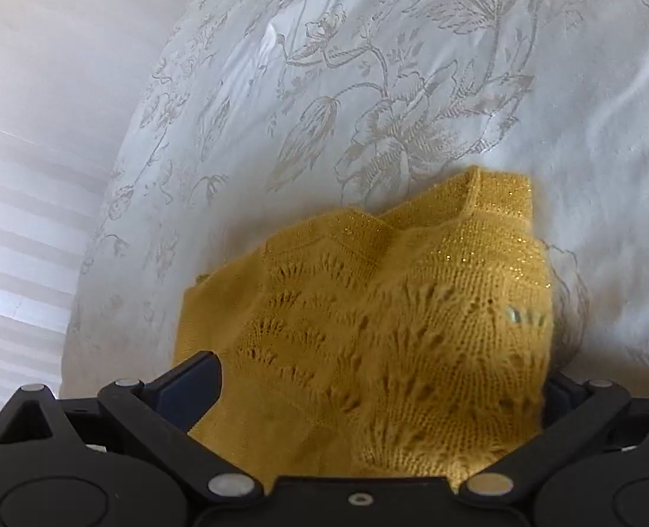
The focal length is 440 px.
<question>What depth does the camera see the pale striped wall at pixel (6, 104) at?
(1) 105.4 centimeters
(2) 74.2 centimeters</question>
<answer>1</answer>
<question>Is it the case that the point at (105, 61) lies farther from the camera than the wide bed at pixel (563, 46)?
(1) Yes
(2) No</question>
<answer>1</answer>
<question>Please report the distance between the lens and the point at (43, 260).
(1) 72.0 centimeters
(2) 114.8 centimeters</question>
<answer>2</answer>
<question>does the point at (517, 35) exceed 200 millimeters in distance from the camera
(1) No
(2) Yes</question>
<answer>1</answer>
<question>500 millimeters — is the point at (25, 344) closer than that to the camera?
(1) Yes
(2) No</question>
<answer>2</answer>
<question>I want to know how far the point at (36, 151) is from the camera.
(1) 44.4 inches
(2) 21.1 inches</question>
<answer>1</answer>
